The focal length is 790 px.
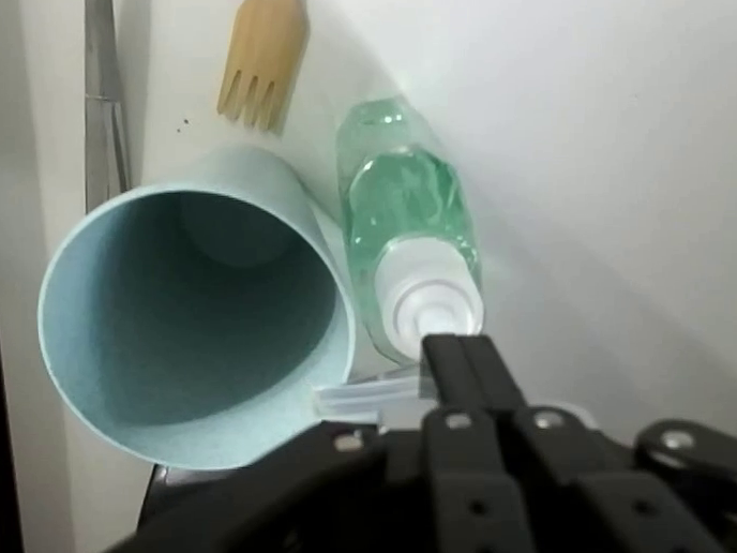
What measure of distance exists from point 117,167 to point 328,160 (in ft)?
0.29

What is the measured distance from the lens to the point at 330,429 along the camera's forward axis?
12.1cm

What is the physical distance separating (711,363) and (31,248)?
316 mm

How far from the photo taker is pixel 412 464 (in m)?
0.12

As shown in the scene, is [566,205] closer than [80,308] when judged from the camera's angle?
No

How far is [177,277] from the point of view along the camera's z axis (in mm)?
316

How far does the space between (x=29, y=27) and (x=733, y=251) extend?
0.31 m

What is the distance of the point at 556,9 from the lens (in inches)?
12.38

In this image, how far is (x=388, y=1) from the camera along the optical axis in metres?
0.31

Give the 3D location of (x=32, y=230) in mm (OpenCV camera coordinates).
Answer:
(-148, -20, 339)

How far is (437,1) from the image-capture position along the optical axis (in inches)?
12.25

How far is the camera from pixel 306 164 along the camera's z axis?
333mm

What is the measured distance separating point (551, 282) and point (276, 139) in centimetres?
13.7

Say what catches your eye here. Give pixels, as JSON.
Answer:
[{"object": "bottle", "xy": [404, 194]}]

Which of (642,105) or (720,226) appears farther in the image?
(720,226)

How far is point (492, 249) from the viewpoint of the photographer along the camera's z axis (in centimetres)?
35.1

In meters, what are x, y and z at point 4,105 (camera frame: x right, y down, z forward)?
(-0.151, -0.071, 0.318)

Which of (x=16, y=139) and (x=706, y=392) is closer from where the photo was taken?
(x=16, y=139)
